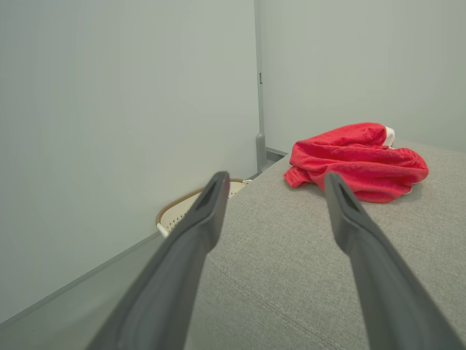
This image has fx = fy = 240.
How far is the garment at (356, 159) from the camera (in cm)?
34.9
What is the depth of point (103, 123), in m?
0.51
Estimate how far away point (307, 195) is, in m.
0.36
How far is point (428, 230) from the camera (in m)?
0.28
